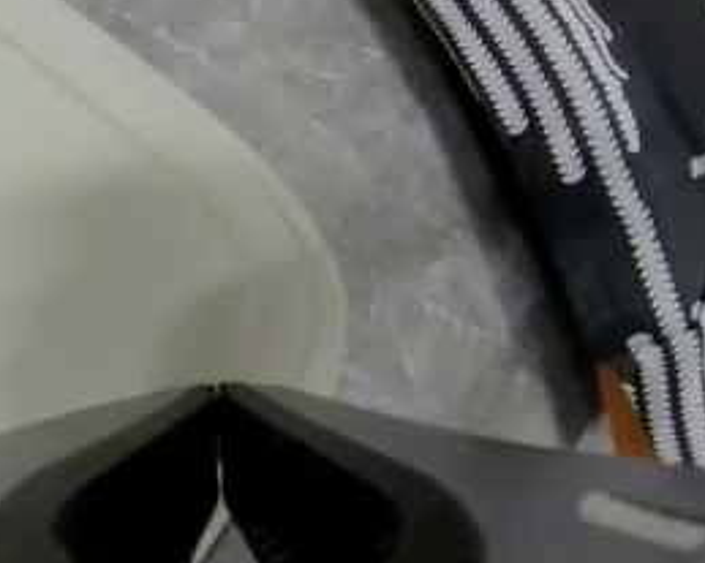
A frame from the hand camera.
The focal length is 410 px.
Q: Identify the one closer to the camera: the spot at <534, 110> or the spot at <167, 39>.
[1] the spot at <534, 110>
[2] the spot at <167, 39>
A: 2
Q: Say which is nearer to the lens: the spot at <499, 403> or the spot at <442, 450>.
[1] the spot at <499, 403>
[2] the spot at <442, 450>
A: 2
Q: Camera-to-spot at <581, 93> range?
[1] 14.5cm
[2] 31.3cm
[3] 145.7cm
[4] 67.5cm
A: 4
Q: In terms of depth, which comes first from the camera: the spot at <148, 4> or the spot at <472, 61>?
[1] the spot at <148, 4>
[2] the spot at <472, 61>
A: 1
